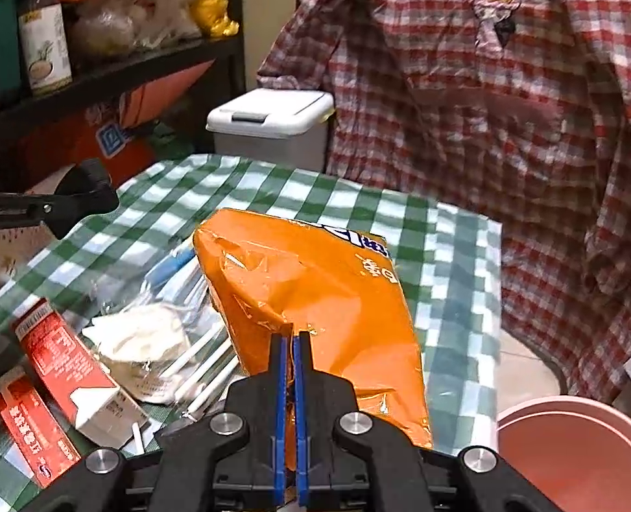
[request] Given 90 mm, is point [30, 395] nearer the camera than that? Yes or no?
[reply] No.
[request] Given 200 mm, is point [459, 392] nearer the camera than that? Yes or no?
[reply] No.
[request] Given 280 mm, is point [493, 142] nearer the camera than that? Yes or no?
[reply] No.
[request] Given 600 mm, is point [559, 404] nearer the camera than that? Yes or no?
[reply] Yes.
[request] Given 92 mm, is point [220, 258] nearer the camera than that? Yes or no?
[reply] No.
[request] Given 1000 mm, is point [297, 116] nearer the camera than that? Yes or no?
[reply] Yes.
